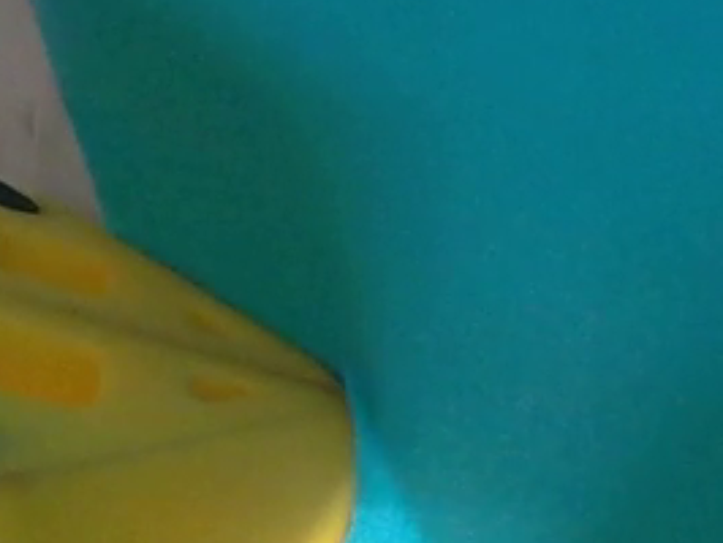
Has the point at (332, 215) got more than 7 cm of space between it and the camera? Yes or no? Yes.
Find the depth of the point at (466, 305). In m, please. 0.084 m.
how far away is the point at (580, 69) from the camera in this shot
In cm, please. 7.2 cm.
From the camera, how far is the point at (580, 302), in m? 0.076 m.
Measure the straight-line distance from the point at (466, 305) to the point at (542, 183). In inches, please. 0.5 in.
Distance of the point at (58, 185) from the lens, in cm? 11.6 cm.
